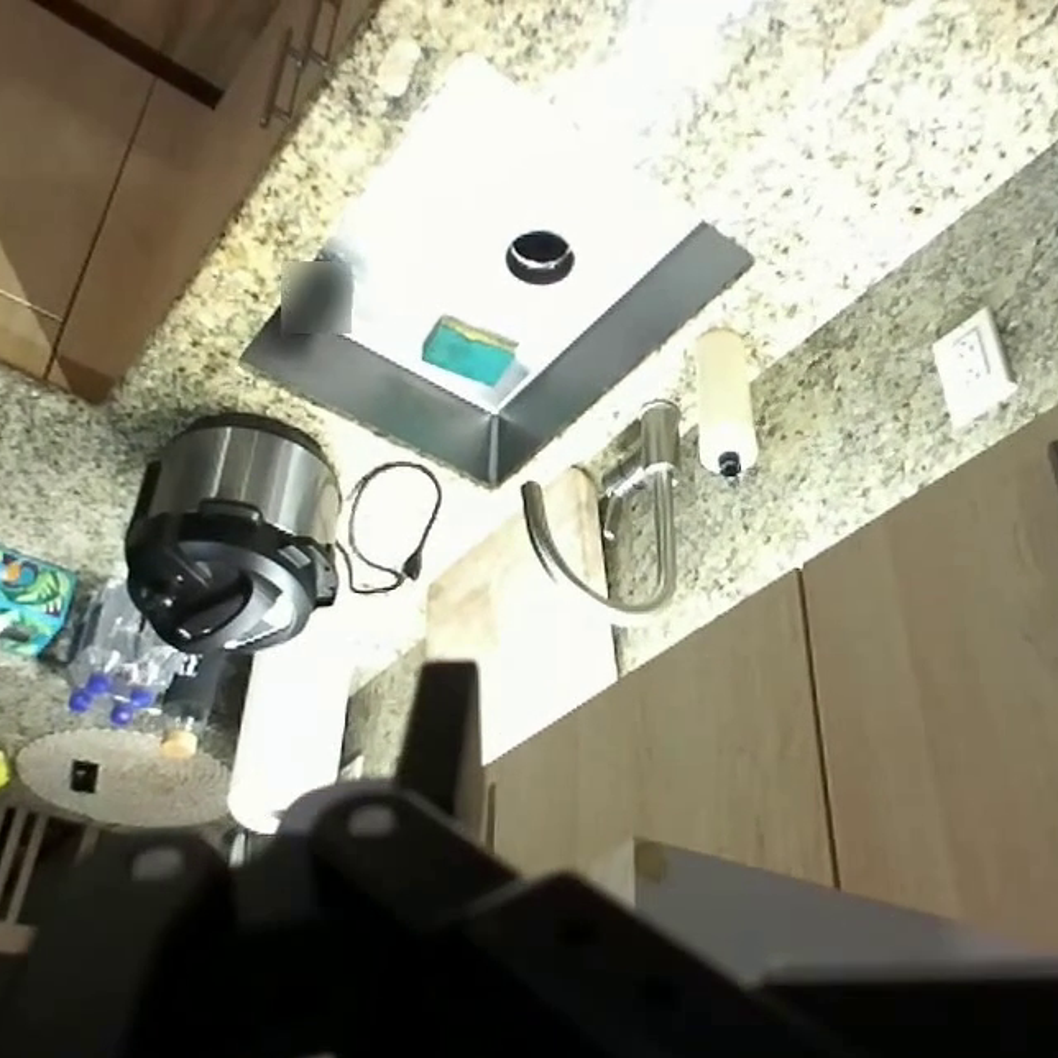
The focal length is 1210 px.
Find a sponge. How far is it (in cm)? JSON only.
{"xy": [467, 350], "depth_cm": 162.1}
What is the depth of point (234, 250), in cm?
130.8
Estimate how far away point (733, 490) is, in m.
1.410
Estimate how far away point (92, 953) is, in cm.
9.6
